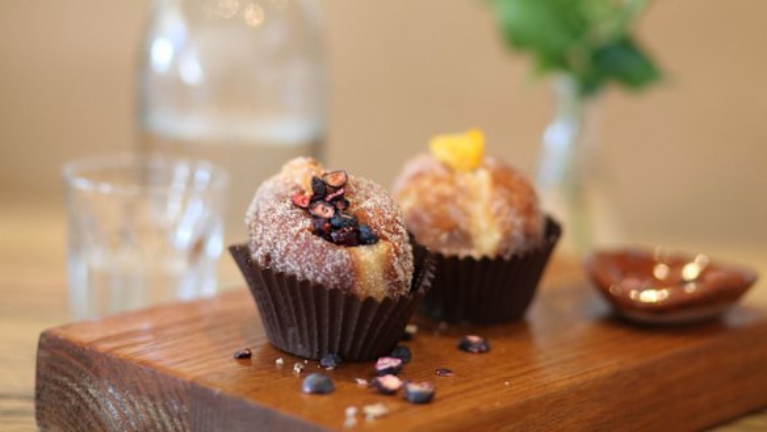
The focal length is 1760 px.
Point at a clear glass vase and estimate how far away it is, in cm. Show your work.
Location: (577, 172)
Edge pixels: (564, 75), (586, 251)
Size in pixels = sqrt((586 - 564)^2 + (251 - 75)^2) = 177 px
Real size: about 10.1 cm
Depth = focal length * real size / size in pixels = 1760 * 10.1 / 177 = 100.4 cm
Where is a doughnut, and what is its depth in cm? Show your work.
Location: (325, 242)
Edge pixels: (255, 196), (413, 268)
Size in pixels = sqrt((413 - 255)^2 + (268 - 196)^2) = 174 px
Real size: about 6.2 cm
Depth = focal length * real size / size in pixels = 1760 * 6.2 / 174 = 62.7 cm
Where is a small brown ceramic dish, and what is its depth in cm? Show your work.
Location: (666, 285)
Edge pixels: (589, 275), (745, 292)
Size in pixels = sqrt((745 - 589)^2 + (292 - 275)^2) = 157 px
Real size: about 6.5 cm
Depth = focal length * real size / size in pixels = 1760 * 6.5 / 157 = 72.9 cm
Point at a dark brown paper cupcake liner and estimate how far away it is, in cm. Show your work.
Location: (331, 313)
Edge pixels: (258, 305), (407, 318)
Size in pixels = sqrt((407 - 258)^2 + (318 - 305)^2) = 150 px
Real size: about 5.4 cm
Depth = focal length * real size / size in pixels = 1760 * 5.4 / 150 = 63.4 cm
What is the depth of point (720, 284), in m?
0.72
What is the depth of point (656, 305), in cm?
70.9
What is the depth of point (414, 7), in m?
1.26
